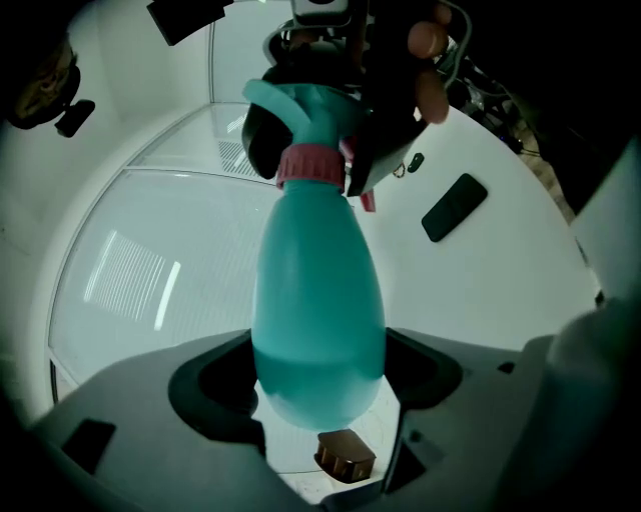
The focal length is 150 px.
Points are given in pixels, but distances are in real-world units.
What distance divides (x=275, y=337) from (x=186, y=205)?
83.7 centimetres

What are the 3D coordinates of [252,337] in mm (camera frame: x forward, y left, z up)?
(78, 40, -48)

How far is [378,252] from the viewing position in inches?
19.11

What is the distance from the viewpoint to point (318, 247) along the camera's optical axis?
0.070 metres

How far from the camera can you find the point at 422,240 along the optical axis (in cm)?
31.3

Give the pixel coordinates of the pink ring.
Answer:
(311, 166)

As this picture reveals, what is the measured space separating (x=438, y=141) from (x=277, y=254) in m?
0.468

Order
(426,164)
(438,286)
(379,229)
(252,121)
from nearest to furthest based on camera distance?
(252,121), (438,286), (426,164), (379,229)

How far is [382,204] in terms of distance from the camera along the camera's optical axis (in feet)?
1.660

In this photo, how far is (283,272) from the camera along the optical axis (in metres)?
0.070

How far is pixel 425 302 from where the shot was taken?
0.273 metres

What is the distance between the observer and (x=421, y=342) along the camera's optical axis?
6.2cm

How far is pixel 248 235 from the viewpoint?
586 millimetres

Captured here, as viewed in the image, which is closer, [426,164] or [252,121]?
[252,121]

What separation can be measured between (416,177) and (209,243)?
0.751 m

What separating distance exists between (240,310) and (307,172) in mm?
531

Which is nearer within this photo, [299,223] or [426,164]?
[299,223]

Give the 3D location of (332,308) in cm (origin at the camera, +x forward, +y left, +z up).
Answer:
(6.6, -0.5, -2.4)
